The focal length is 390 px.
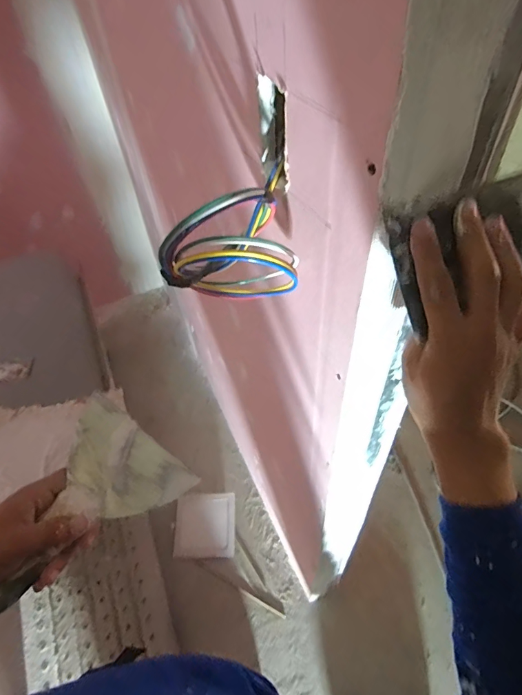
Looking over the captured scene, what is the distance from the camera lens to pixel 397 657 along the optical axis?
1.250 m

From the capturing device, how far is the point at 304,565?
49.56 inches

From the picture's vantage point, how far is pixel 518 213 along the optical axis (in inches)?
11.36

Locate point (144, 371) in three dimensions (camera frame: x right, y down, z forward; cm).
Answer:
(-63.6, 13.0, 215.6)

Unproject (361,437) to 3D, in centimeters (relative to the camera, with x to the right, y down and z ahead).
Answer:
(12.8, 11.4, 50.0)

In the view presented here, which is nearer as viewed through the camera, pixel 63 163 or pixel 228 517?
pixel 228 517

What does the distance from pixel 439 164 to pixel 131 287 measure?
7.754ft

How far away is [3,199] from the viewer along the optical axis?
6.019 ft

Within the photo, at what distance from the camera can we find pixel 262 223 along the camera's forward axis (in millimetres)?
384

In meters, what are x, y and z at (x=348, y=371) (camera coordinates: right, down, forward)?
(0.083, 0.022, 0.372)

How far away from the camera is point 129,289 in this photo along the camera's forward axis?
2.413m

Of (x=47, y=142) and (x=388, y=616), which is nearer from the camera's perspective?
(x=388, y=616)

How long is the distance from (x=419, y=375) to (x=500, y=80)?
0.602 ft

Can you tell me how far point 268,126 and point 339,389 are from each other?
0.258 meters

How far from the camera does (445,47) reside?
190 millimetres

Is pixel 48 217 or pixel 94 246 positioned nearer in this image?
pixel 48 217

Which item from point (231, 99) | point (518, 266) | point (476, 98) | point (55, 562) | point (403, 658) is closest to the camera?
point (476, 98)

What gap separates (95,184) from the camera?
80.12 inches

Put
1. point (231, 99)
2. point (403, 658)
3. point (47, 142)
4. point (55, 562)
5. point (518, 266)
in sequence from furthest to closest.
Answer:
point (47, 142) → point (403, 658) → point (231, 99) → point (55, 562) → point (518, 266)

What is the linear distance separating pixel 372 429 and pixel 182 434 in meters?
1.520

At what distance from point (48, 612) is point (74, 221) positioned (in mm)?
1748

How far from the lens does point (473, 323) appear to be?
258 mm

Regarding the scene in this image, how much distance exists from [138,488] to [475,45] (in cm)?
41.4
